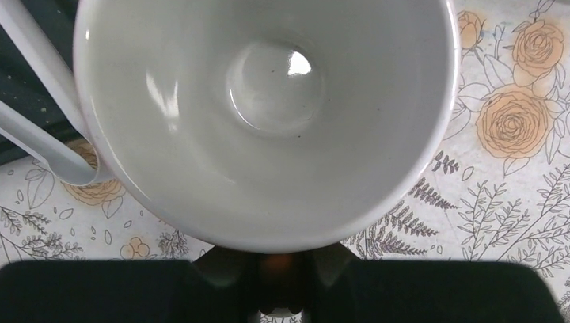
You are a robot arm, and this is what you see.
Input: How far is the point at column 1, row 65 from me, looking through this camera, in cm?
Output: 18.9 cm
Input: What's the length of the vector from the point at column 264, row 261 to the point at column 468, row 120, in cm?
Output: 14.7 cm
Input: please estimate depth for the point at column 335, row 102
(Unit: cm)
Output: 12.0 cm
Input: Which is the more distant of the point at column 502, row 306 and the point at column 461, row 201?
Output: The point at column 461, row 201
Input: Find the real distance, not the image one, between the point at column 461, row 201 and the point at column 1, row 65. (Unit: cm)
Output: 26.8 cm
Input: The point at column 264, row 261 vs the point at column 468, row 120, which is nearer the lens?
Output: The point at column 264, row 261
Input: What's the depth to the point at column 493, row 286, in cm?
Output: 3.2 cm
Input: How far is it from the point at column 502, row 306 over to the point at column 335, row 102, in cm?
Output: 9.6 cm
